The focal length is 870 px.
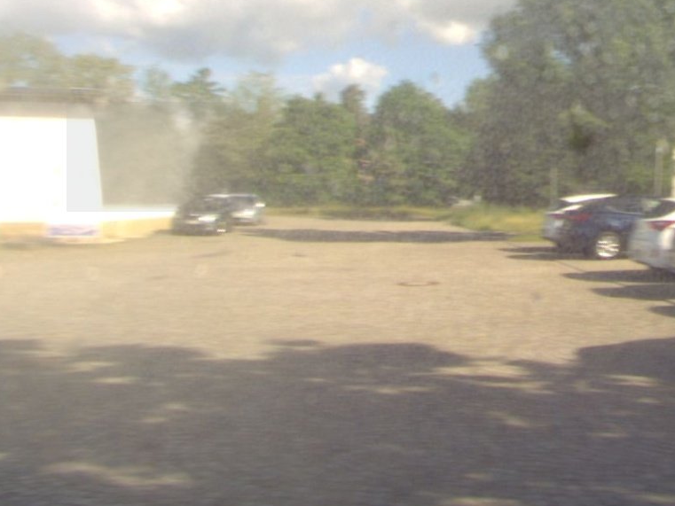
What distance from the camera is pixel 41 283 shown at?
653 inches

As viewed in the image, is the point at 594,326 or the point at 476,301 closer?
the point at 594,326

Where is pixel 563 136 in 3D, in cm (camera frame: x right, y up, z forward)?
(664, 331, 2486)

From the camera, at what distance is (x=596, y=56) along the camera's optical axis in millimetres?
26221

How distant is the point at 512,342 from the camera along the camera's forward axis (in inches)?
363

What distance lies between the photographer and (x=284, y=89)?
259ft

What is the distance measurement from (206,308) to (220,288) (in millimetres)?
2399

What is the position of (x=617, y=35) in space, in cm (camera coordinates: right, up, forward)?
(838, 629, 2500)

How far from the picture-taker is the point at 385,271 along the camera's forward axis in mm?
17884

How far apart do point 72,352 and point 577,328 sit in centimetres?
558

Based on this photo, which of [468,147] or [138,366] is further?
[468,147]

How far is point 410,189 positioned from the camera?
79.0 m

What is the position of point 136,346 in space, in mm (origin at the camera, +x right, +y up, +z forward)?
(-2170, -986, 10376)

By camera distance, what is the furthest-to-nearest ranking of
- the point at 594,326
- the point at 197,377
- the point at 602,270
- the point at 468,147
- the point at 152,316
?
1. the point at 468,147
2. the point at 602,270
3. the point at 152,316
4. the point at 594,326
5. the point at 197,377

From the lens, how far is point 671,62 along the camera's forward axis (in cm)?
2493

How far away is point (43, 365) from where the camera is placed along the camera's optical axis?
9488 millimetres

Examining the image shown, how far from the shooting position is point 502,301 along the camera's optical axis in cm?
1256

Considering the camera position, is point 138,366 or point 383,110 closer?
point 138,366

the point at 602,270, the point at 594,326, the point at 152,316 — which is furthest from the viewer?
the point at 602,270

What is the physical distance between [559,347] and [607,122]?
1817cm

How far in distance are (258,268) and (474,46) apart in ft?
43.6

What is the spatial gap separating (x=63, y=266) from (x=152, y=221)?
1507cm

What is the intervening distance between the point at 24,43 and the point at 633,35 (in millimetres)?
63492
